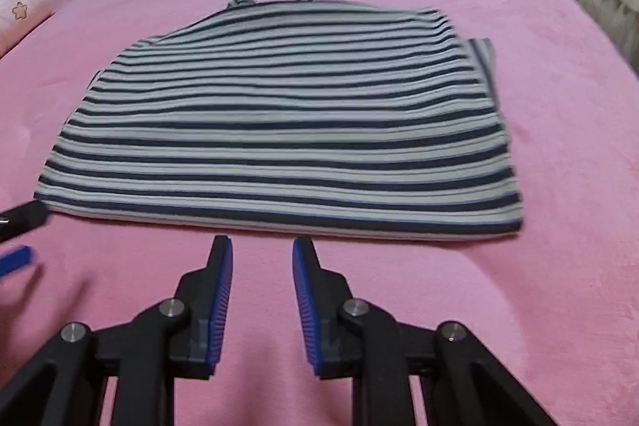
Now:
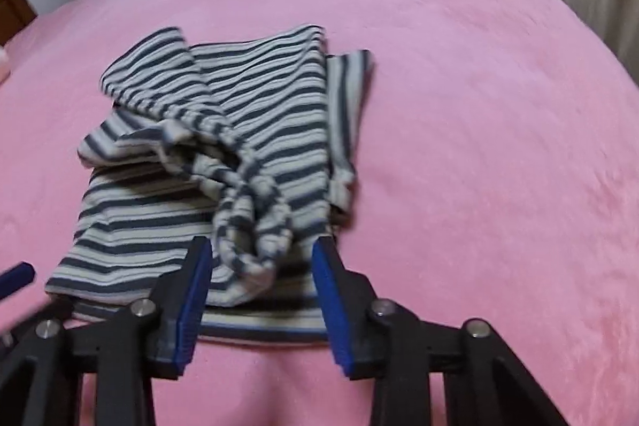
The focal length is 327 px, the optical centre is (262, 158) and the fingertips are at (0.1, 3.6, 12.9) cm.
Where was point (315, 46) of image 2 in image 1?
[449, 26]
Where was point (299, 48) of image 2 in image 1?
[435, 25]
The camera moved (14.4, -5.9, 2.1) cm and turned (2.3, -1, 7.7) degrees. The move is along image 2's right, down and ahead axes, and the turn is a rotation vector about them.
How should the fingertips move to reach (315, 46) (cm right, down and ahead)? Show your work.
Same point in image 1: (449, 26)
Lens distortion: too large to triangulate
Estimated depth ~ 28.7 cm
Right of the camera ~ 4.9 cm
Down from the camera ~ -10.3 cm
From the fingertips = (right, down, depth) - fingertips = (4.9, -10.3, 28.7) - (0.1, 3.6, 12.9) = (4.8, -13.9, 15.8) cm
Would closing now pinch that exact spot? no
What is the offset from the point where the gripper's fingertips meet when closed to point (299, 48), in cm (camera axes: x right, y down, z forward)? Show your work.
Same point in image 1: (435, 25)
Lens distortion: too large to triangulate
Estimated depth ~ 29.9 cm
Right of the camera ~ 3.5 cm
Down from the camera ~ -10.5 cm
From the fingertips = (right, down, depth) - fingertips = (3.5, -10.5, 29.9) - (0.1, 3.6, 12.9) = (3.4, -14.1, 17.0) cm
Would closing now pinch that exact spot? no
